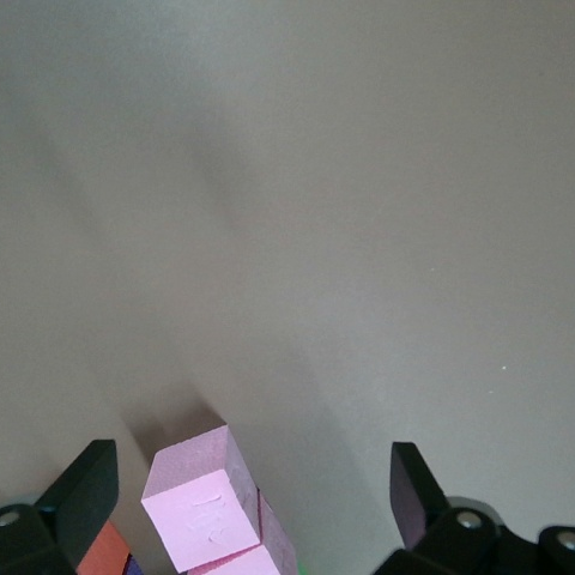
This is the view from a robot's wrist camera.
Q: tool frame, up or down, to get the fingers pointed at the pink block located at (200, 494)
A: down
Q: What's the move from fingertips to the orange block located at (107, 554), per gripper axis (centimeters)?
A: 12 cm left / 15 cm down / 16 cm forward
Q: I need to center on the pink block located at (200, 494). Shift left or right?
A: left
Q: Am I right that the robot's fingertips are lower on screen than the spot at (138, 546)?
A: no
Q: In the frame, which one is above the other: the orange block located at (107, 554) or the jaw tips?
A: the jaw tips
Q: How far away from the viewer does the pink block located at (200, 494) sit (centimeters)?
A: 30 cm
